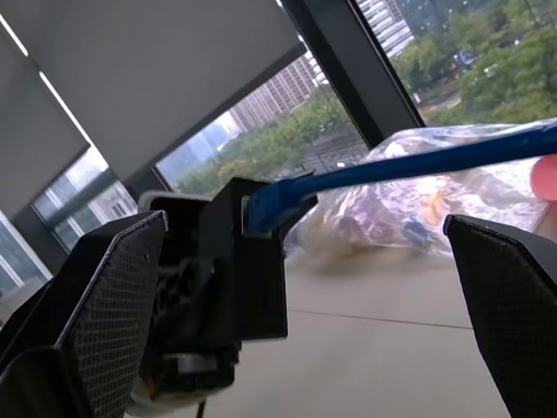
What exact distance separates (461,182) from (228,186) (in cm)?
41.9

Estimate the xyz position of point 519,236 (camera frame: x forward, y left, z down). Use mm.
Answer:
(79, -44, 5)

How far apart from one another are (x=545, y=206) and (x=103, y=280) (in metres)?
0.481

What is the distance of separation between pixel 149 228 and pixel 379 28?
99.4 centimetres

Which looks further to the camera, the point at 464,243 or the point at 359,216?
the point at 359,216

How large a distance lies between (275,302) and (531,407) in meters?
0.094

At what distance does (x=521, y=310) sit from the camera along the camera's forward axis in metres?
0.074

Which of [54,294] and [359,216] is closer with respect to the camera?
[54,294]

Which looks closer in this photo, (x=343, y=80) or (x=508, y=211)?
(x=508, y=211)

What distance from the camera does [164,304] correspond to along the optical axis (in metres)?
0.185

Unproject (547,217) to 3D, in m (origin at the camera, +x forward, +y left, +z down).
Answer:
(0.434, -0.270, 0.008)

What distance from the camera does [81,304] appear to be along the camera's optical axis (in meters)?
0.063

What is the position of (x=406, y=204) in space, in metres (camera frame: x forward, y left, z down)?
(0.530, -0.156, -0.006)

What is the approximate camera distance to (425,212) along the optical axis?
0.502 meters

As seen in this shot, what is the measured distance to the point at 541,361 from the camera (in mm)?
68

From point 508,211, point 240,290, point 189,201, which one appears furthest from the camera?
point 508,211

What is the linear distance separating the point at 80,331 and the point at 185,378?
135mm

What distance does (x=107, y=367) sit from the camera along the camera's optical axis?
0.069m

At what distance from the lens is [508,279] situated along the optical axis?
7.8 centimetres

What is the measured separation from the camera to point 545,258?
7.3cm

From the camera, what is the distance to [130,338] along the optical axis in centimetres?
7.8

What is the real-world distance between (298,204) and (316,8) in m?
0.887

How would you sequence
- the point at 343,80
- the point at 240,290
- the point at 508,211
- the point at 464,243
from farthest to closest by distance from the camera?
the point at 343,80, the point at 508,211, the point at 240,290, the point at 464,243
